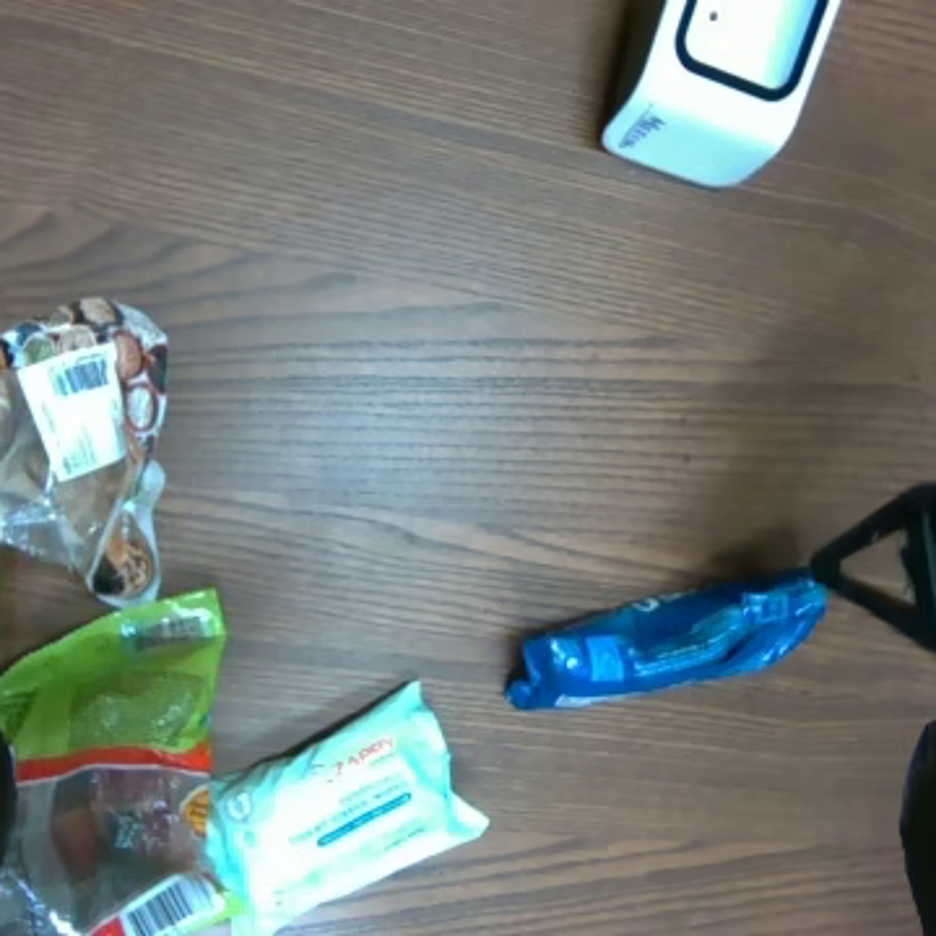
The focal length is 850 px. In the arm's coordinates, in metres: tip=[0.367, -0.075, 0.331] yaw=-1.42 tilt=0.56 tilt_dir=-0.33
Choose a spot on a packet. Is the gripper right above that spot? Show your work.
Packet: pixel (347, 809)
Where the gripper would land: (252, 560)
Error right in the image ~ 0.044 m
Error up in the image ~ -0.118 m
Image right, in the arm's axes = (cos(yaw), sin(yaw)) = (cos(-1.42), sin(-1.42)) = (0.150, -0.989)
Image up, in the arm's axes = (-sin(yaw), cos(yaw)) = (0.989, 0.150)
Move = error right * image right + error up * image up = 0.044 * (0.150, -0.989) + (-0.118) * (0.989, 0.150) = (-0.110, -0.061) m
Goal = tip + move = (0.367, -0.075) + (-0.110, -0.061) = (0.257, -0.136) m
Distance to move = sqrt((-0.110)**2 + (-0.061)**2) = 0.126 m
Lined up (within 0.02 m)? 0.126 >= 0.02, so no
